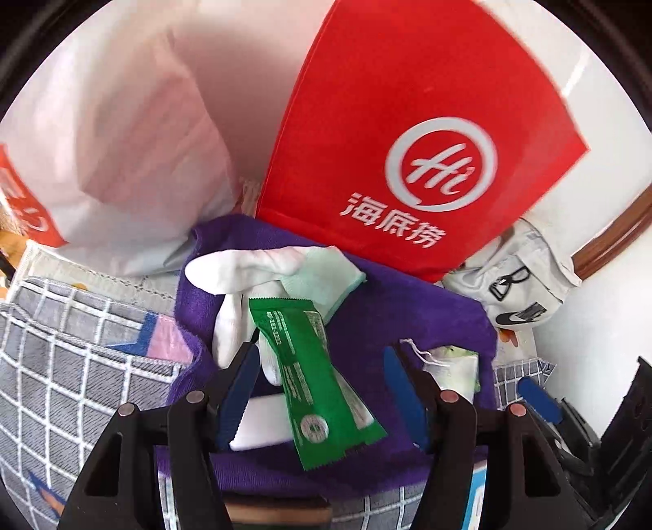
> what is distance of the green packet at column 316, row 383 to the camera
Approximately 147 millimeters.
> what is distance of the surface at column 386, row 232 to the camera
Approximately 217 millimeters.
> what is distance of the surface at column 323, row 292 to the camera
Approximately 214 millimeters.
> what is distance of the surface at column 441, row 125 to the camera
Approximately 121 millimeters.
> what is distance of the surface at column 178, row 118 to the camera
Approximately 97 millimeters.
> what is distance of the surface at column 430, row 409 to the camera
Approximately 68 millimeters.
